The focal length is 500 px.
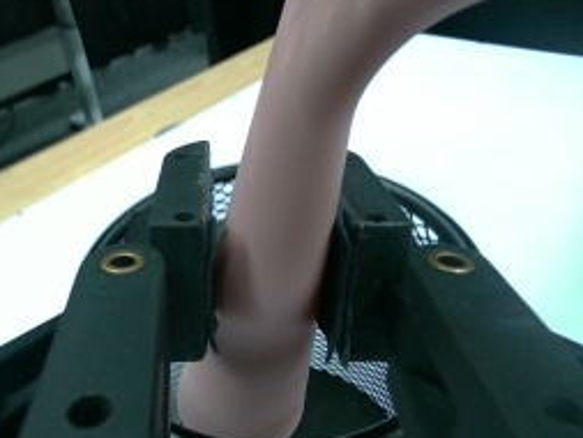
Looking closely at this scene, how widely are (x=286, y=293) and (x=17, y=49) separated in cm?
168.5

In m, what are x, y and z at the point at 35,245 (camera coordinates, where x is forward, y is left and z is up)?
(0.269, 0.146, -0.015)

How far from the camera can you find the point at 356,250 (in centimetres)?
8.4

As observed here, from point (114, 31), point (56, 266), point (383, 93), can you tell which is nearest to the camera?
point (56, 266)

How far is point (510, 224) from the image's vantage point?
27.6cm

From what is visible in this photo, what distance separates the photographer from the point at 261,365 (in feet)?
0.307

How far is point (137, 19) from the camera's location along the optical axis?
6.797ft

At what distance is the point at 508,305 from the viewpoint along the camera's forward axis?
72mm

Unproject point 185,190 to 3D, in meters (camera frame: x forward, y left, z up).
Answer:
(0.089, 0.019, 0.005)

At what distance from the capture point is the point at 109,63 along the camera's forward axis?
6.891 ft

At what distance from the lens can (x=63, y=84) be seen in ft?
6.491

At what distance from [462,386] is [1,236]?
287 mm

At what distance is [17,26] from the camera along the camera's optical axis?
1462 mm

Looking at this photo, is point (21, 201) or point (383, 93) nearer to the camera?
point (21, 201)

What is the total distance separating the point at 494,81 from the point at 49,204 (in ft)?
1.154

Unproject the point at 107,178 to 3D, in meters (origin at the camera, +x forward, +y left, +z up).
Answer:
(0.323, 0.125, 0.027)

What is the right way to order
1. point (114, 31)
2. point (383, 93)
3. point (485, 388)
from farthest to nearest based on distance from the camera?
point (114, 31)
point (383, 93)
point (485, 388)

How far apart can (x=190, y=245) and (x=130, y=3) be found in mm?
2238

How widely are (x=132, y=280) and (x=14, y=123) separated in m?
2.049

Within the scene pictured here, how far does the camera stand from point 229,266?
89 mm

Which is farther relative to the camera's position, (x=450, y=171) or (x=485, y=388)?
(x=450, y=171)

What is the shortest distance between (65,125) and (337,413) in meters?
1.854
